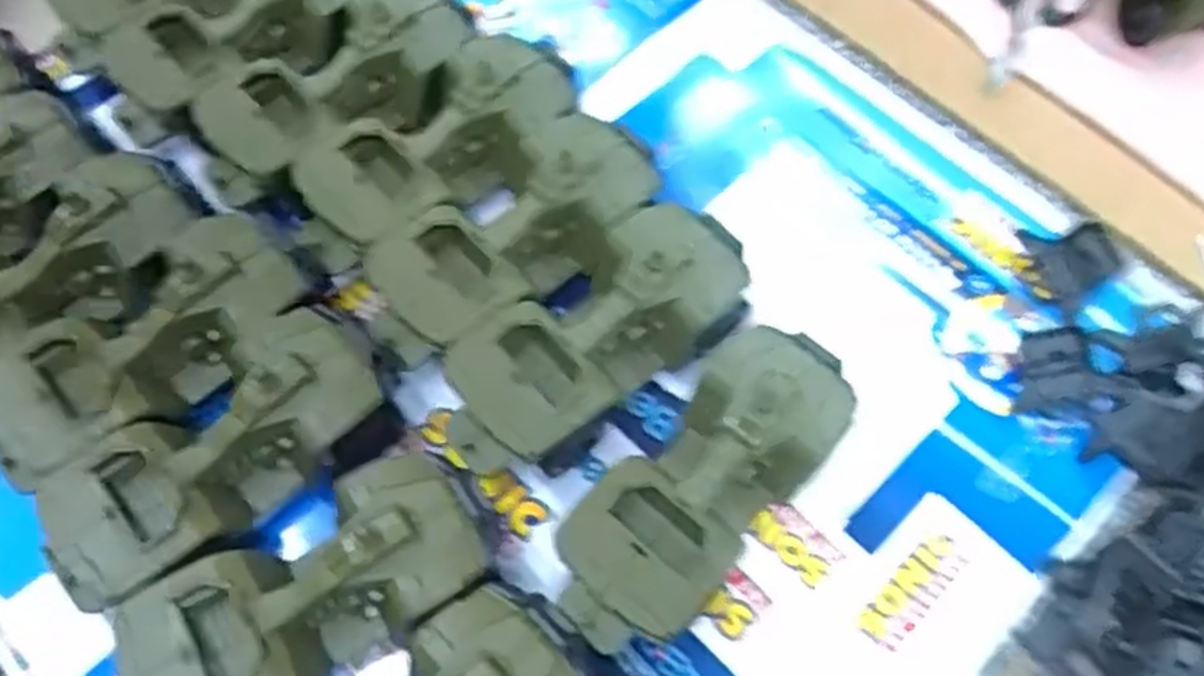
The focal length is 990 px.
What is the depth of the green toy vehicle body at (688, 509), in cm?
52.6
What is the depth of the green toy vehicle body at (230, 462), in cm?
52.9
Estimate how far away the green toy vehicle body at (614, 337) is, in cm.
56.1
